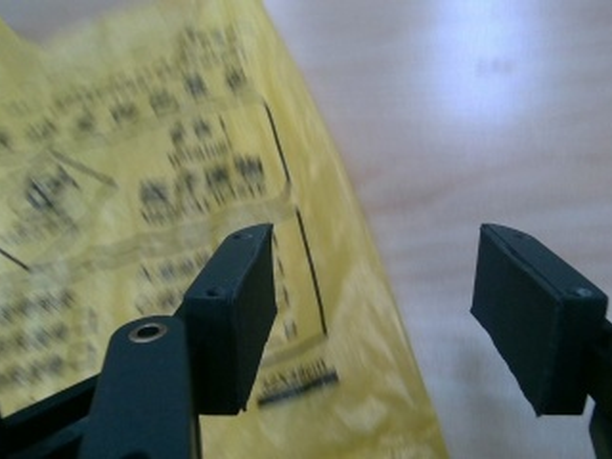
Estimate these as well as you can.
**Question:** Determine the additional camera distance of point (x=335, y=129) over point (x=454, y=362). In cm, please. Roughly is fine. Spell it out.
**Answer:** Eight centimetres

**Question:** the depth at point (x=542, y=282)? In cm, please. Roughly is fine. Spell it out.
**Answer:** Seven centimetres

**Question:** Between point (x=490, y=127) and point (x=35, y=142), what's the distance? In cm, please. Roughly is fine. Spell it out.
**Answer:** Twenty-seven centimetres

**Question:** What's the depth to point (x=35, y=142)? In cm, please. Roughly is fine. Spell it out.
**Answer:** Twenty-eight centimetres

**Question:** Tell me the distance from the viewpoint to point (x=496, y=370). In cm, please. Roughly is fine. Spell it out.
**Answer:** Thirteen centimetres

**Question:** Based on this photo, what's the distance between point (x=454, y=362) and point (x=542, y=282)? In cm, please. Roughly is fine. Spell it out.
**Answer:** Seven centimetres

**Question:** Check: point (x=490, y=127) nearer than 10 centimetres to camera? (Y/N)
**Answer:** N

